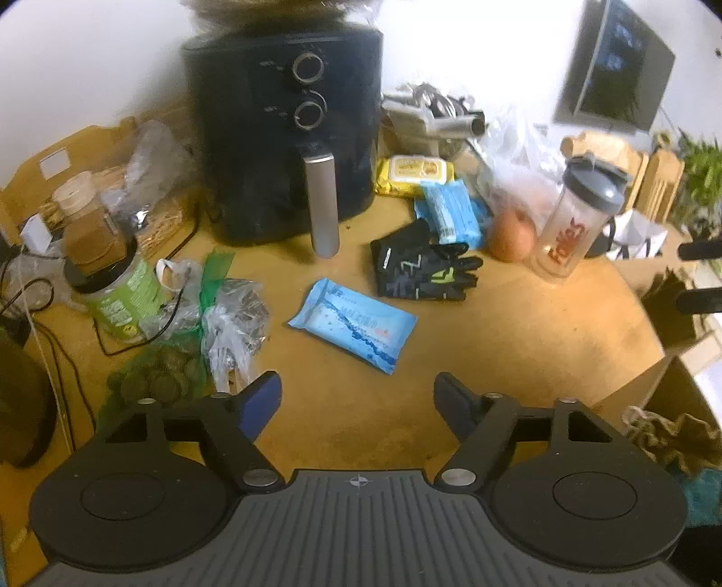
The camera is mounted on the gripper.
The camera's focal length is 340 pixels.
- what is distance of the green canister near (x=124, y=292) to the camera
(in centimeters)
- That's 28.0 cm.
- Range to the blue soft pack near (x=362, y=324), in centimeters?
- Somewhere near 35.2 cm.
